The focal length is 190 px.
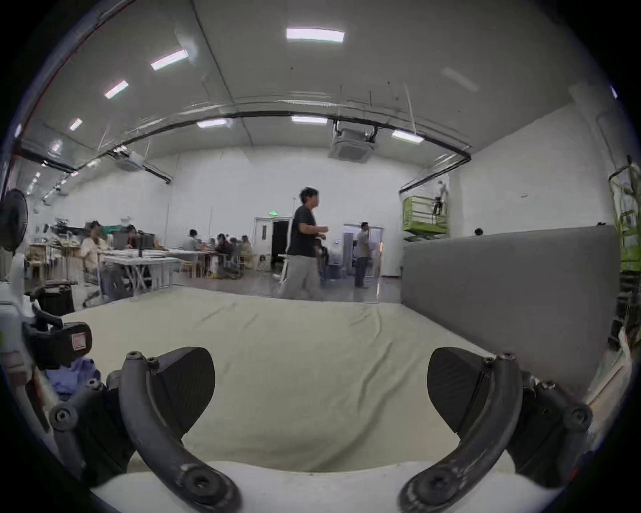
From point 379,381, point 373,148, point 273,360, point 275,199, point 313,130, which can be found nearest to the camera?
point 379,381

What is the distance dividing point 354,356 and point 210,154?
9407 mm

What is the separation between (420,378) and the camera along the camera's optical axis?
0.470m

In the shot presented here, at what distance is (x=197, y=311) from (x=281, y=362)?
66.6 centimetres

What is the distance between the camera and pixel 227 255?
4572 millimetres

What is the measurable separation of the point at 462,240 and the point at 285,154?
311.07 inches

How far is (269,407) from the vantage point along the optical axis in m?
0.353

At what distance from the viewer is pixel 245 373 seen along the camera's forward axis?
477 mm

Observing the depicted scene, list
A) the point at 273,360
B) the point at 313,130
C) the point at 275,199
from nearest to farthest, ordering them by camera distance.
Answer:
the point at 273,360 → the point at 313,130 → the point at 275,199

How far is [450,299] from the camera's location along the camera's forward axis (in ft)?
2.799

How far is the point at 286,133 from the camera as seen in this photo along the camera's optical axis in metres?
6.210

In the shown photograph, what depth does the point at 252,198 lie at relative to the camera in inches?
277.93

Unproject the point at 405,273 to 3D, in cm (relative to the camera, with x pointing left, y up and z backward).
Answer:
(-68.2, -13.5, -142.8)

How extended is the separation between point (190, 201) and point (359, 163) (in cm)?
747.6

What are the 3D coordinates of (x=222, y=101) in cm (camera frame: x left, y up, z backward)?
(283.9, 451.3, -380.0)

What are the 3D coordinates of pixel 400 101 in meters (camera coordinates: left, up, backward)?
(-2.258, 4.397, -3.875)

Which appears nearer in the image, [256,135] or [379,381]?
[379,381]

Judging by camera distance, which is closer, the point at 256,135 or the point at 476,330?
the point at 476,330

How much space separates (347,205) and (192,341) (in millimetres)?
7372

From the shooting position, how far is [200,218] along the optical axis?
22.508 feet

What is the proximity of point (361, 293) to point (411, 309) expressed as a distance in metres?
3.174

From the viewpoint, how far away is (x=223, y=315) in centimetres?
92.7

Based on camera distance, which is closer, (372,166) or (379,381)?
(379,381)
